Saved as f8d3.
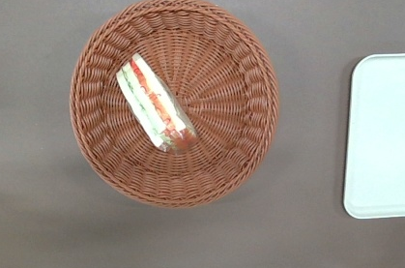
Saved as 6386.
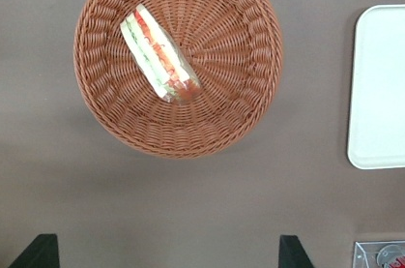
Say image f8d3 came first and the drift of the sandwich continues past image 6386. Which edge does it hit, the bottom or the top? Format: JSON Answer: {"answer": "the top"}
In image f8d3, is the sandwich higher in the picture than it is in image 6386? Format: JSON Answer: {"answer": "no"}
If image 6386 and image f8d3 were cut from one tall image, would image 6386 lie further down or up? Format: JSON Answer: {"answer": "down"}
